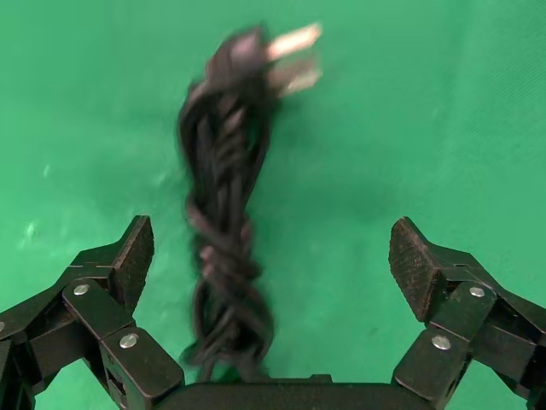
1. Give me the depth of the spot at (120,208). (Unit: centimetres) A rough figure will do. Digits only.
18
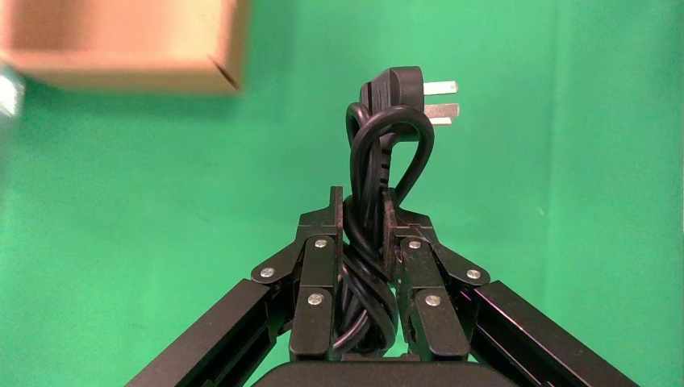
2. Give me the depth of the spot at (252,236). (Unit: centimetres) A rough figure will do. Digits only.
30
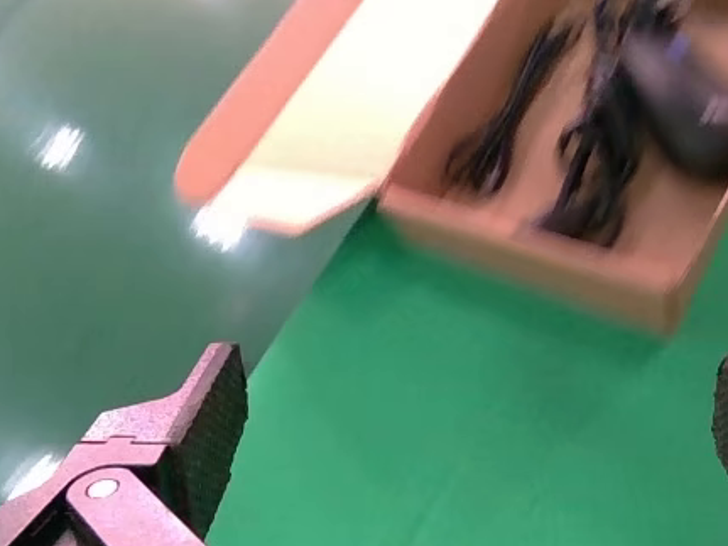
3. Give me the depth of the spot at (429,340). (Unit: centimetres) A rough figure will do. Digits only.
43
